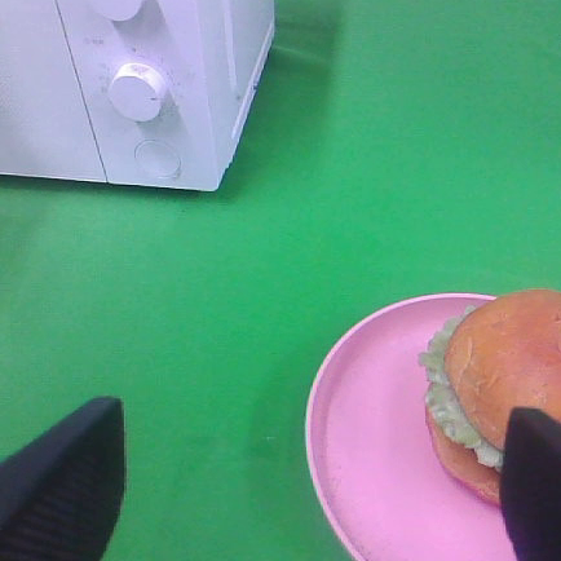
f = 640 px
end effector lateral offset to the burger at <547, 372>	right 11 cm
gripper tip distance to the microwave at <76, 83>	41 cm
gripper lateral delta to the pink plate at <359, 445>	right 3 cm
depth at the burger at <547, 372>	31 cm
